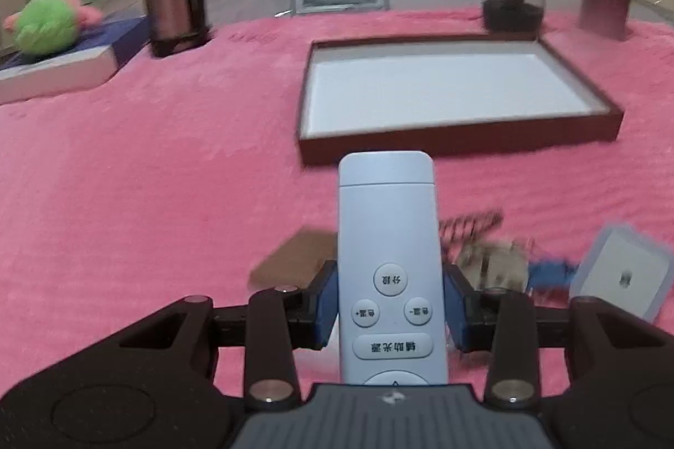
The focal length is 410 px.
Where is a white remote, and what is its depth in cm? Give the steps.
Location: (392, 324)
Edge pixels: (338, 272), (441, 266)
Span in pixels = sqrt((441 - 338)^2 + (272 - 266)^2) = 103 px
Actual span: about 3.5 cm
Distance = focal length * actual span / span in pixels = 410 * 3.5 / 103 = 13.9 cm
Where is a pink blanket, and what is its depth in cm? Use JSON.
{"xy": [106, 204], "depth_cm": 33.5}
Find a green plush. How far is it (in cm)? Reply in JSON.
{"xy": [60, 31], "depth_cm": 56.4}
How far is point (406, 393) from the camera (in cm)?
6.1
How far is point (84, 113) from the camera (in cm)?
49.3
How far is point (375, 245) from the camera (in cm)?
14.1
